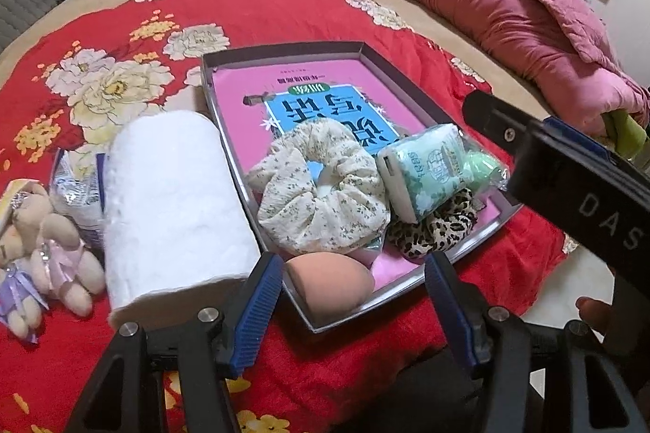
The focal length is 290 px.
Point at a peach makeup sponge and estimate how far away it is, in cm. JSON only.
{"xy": [331, 284], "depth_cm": 14.3}
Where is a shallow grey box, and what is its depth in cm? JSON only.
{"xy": [283, 53], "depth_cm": 33.1}
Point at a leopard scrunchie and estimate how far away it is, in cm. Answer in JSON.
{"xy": [434, 229], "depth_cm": 20.5}
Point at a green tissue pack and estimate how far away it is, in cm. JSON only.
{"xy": [425, 168], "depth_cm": 19.2}
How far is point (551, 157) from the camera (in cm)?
6.4
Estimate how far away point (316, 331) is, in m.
0.13
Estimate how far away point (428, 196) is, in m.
0.19
